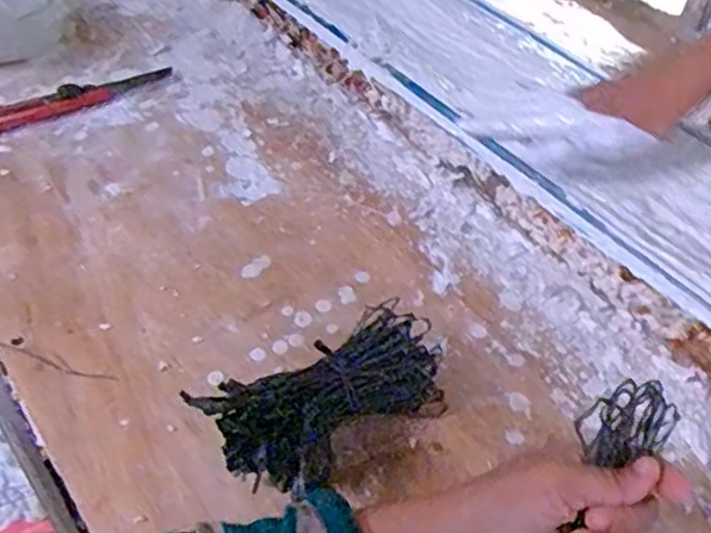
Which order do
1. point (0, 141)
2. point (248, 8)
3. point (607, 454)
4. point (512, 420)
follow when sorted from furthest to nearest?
point (248, 8), point (0, 141), point (512, 420), point (607, 454)

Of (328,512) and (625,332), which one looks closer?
(328,512)

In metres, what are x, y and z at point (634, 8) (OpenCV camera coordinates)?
(1.006, -0.931, 2.613)

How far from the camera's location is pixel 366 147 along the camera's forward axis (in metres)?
0.686

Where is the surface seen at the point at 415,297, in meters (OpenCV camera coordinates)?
(0.047, 0.024, 0.562)

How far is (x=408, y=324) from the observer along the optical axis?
0.480 m

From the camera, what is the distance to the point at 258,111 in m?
0.722

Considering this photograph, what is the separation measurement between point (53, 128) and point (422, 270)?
36.4 cm

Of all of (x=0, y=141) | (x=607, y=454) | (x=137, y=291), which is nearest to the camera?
(x=607, y=454)

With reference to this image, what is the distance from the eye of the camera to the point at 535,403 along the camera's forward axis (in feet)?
1.649

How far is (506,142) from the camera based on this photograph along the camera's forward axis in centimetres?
61.0

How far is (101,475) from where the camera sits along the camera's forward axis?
1.488ft

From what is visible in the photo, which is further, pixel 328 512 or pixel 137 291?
pixel 137 291

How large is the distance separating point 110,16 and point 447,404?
23.38 inches

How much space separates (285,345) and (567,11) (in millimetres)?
2507

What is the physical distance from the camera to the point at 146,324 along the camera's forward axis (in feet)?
1.737

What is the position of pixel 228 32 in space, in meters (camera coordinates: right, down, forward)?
(-0.140, -0.257, 0.811)

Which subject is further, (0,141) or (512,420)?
(0,141)

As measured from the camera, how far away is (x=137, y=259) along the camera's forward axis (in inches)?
22.38

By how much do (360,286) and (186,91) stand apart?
12.04 inches

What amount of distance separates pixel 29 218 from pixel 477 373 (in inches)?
14.68

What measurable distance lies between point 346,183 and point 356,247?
8.3cm

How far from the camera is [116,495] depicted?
0.445m
